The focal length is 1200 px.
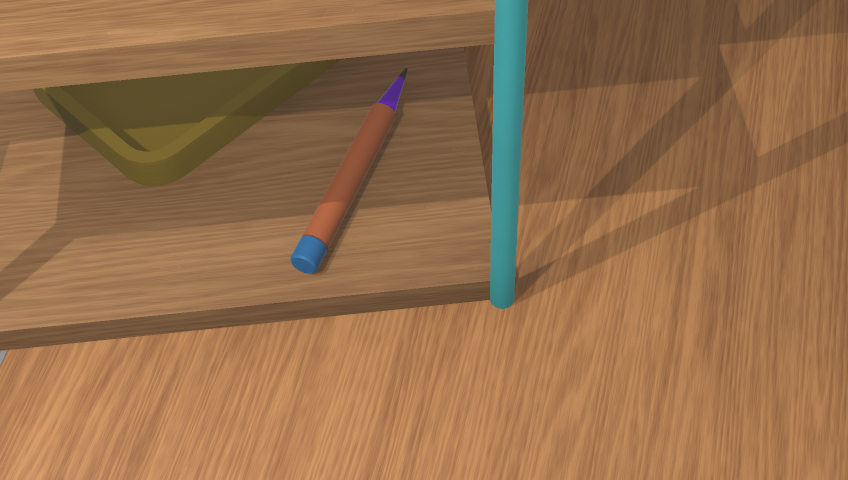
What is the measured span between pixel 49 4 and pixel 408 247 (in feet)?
0.69

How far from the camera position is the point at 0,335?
0.56 metres

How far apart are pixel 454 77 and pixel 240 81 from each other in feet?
0.38

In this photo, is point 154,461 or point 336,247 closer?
point 154,461

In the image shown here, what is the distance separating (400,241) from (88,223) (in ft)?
0.51

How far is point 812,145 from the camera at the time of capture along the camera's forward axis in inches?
24.58

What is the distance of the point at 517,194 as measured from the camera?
0.50 metres

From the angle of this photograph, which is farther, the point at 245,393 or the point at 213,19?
the point at 245,393

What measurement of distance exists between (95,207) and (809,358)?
0.35m

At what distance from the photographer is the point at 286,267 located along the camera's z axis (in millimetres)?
571

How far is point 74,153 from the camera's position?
0.62m

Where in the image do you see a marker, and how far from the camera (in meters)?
(347, 181), 0.583 meters

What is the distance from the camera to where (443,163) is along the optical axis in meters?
0.60

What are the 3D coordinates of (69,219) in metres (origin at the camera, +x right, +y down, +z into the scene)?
(-0.175, -0.010, 0.592)

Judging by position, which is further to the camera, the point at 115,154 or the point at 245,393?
the point at 115,154

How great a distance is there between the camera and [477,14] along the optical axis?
0.42 m

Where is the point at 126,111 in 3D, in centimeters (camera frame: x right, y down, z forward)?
(-15.6, -6.8, 62.9)

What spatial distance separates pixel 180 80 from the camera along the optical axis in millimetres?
640
